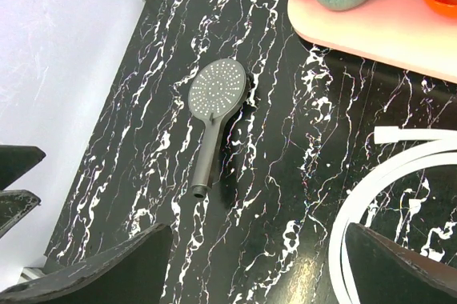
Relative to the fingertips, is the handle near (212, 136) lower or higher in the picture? higher
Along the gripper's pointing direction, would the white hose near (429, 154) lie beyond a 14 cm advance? yes
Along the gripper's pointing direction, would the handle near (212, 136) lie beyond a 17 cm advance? yes
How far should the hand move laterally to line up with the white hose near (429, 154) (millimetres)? right: 201
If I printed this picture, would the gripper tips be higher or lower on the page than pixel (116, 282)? higher
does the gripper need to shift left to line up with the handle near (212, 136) yes
